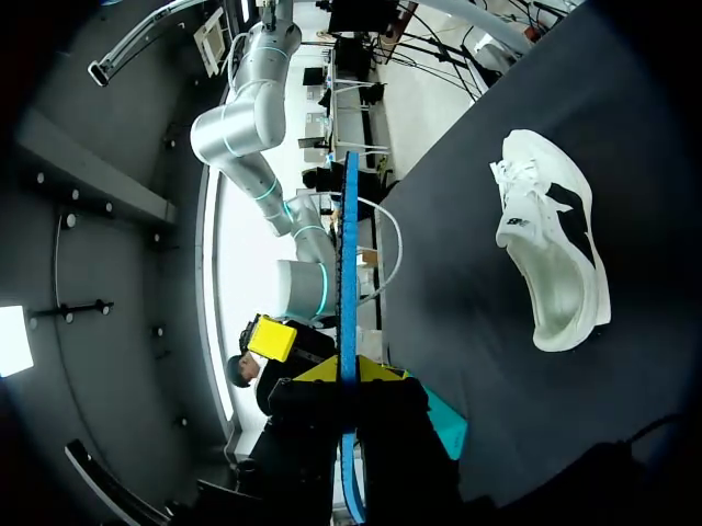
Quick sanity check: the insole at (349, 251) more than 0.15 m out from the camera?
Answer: No
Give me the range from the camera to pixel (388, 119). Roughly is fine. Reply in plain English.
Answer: The z-distance from the camera to pixel (388, 119) is 2.7 m.
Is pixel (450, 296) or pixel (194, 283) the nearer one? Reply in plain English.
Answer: Comparing pixel (450, 296) and pixel (194, 283), the smaller distance from the camera belongs to pixel (450, 296).
